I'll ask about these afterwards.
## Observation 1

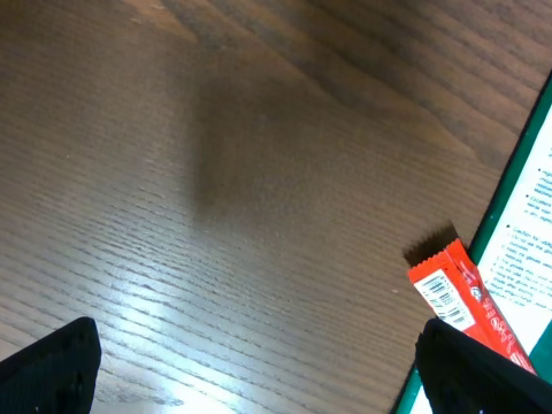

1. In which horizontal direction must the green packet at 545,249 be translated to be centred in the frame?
Left.
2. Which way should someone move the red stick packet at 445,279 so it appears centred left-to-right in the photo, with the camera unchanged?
Left.
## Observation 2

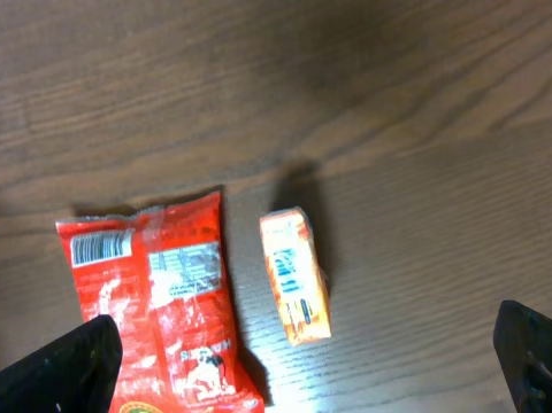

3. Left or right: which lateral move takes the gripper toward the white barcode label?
Left.
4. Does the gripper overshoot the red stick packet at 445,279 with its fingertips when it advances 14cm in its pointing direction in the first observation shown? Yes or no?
Yes.
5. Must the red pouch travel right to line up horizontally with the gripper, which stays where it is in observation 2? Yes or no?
Yes.
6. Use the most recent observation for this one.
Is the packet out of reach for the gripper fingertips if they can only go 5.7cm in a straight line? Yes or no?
Yes.
